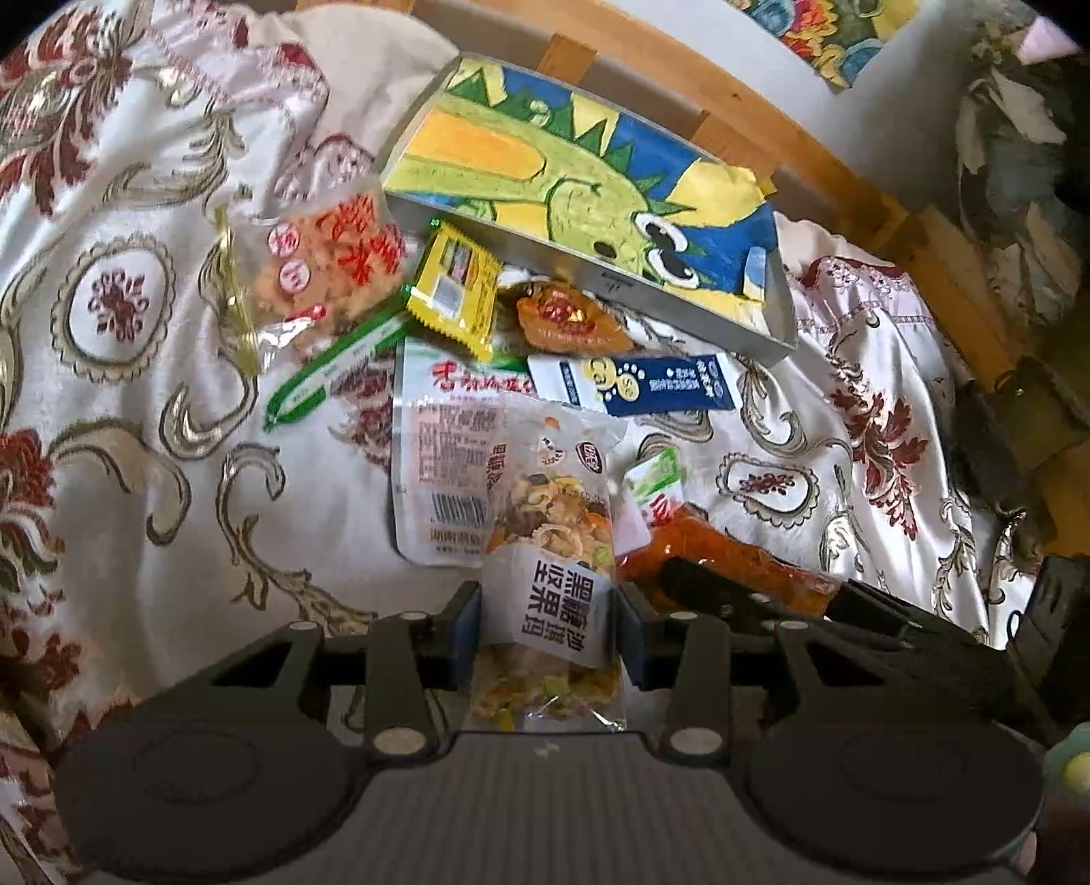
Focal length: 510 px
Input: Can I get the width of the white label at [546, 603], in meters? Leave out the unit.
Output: 0.036
